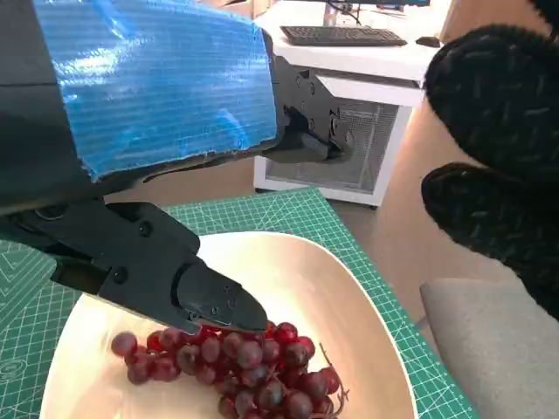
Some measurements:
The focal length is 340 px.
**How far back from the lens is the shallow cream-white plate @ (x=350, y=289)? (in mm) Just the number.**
298

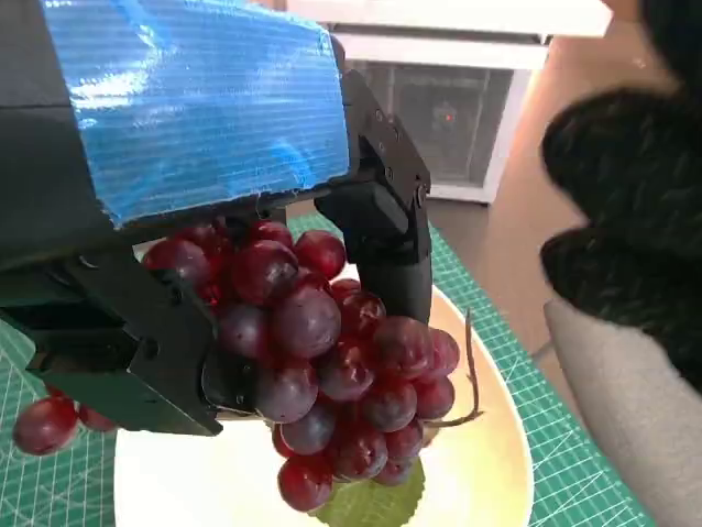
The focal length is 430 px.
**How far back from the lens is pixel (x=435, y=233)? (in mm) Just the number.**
463

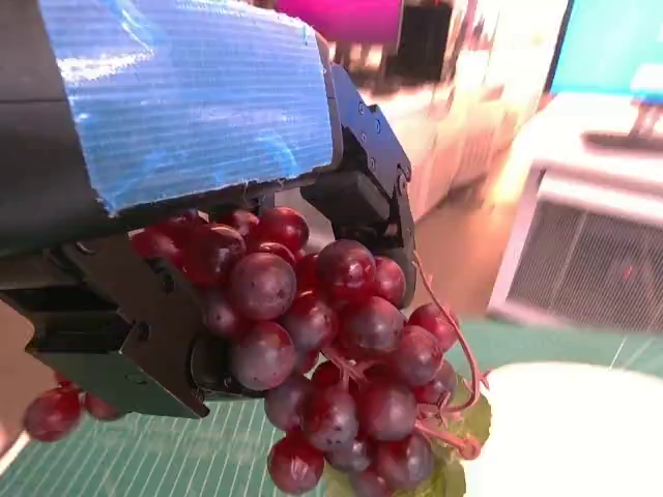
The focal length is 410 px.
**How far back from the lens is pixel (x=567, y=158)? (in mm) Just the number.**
1064

